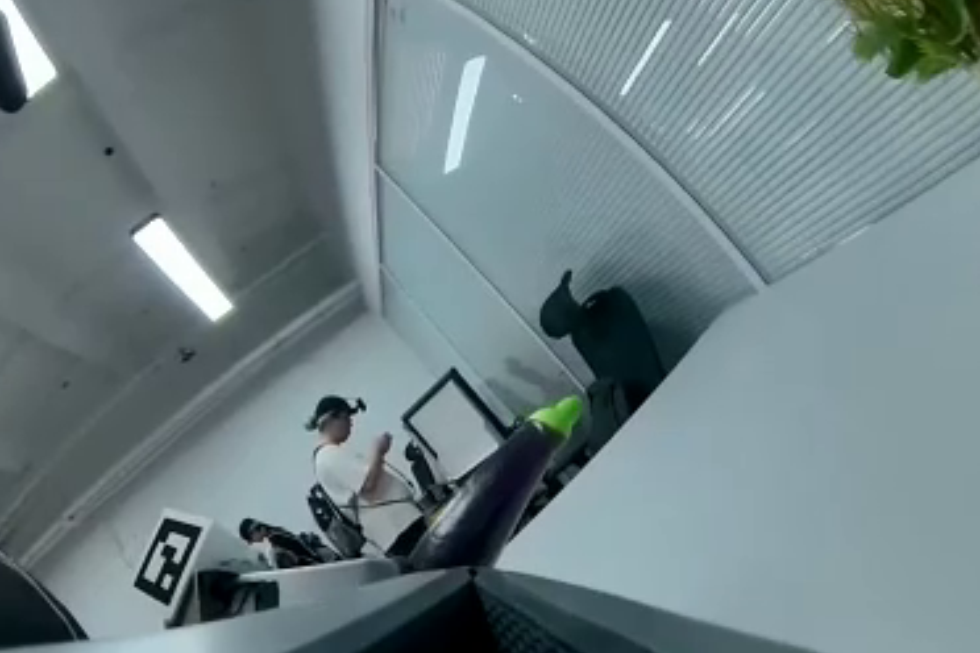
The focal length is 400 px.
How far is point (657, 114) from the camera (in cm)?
84.1
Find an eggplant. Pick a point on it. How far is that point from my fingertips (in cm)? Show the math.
Where the fingertips would meet: pixel (460, 567), depth ≈ 10.7 cm
Eggplant: pixel (472, 527), depth ≈ 18.9 cm
Ahead = object depth - fingertip depth = 18.9 - 10.7 = 8.2 cm
Right of the fingertips ≈ 0.1 cm
Down from the fingertips ≈ 2.0 cm
Total distance = √(ahead² + right² + down²) = √(8.2² + 0.1² + 2.0²) = 8.4 cm
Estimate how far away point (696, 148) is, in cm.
82.7
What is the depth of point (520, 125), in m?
1.204
